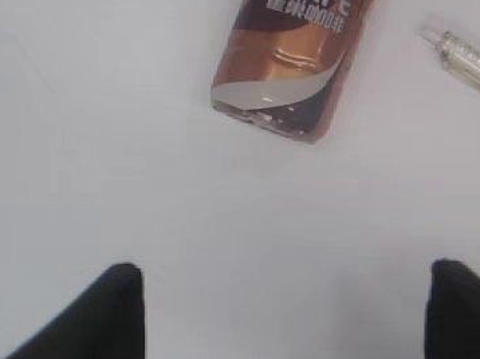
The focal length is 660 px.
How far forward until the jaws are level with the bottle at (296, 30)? 0.179 metres.
